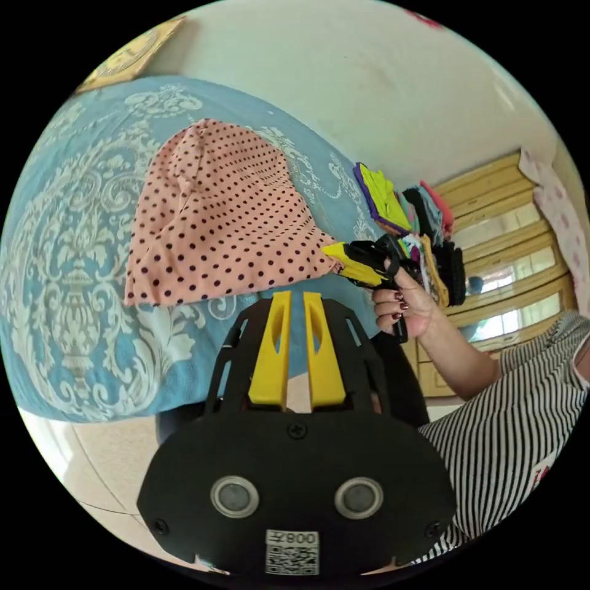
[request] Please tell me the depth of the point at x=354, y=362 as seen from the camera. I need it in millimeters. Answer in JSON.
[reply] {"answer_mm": 75}
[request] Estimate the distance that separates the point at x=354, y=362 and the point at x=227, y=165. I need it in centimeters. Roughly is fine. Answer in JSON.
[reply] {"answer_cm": 36}
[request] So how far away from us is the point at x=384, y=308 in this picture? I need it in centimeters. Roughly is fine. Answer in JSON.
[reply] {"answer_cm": 25}
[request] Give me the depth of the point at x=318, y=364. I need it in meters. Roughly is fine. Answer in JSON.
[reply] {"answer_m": 0.07}
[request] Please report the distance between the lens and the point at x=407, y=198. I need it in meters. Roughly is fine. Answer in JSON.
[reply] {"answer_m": 1.02}
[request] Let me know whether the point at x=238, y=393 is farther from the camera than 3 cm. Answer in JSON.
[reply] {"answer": true}
